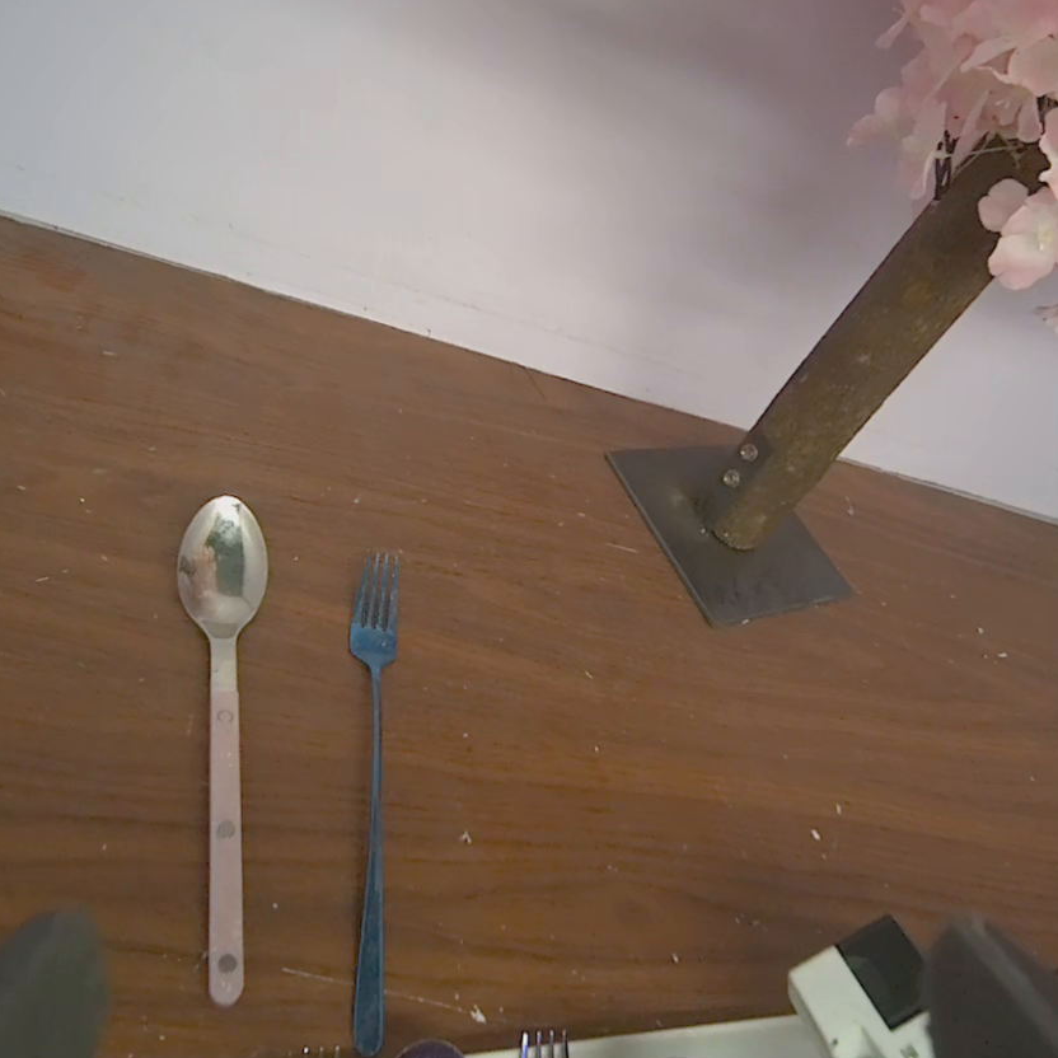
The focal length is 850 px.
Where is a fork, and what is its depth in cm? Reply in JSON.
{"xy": [380, 583], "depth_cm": 47.1}
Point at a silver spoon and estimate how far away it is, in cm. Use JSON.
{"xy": [219, 571], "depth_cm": 41.2}
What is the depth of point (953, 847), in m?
0.519
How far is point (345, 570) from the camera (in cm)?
47.2
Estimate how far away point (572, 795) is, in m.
0.431
